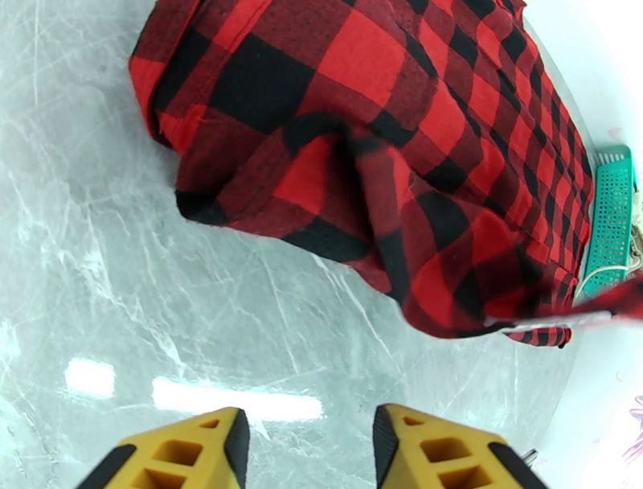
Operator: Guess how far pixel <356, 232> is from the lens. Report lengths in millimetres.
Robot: About 156 mm from the camera.
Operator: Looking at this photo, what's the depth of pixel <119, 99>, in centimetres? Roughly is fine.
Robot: About 13 cm.
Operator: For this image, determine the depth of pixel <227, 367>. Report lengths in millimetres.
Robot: It's 177 mm away.
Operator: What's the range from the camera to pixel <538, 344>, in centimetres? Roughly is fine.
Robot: 36 cm from the camera.
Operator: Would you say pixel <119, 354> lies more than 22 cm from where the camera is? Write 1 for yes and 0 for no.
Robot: 0
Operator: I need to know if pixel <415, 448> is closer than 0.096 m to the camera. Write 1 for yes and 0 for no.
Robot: 1
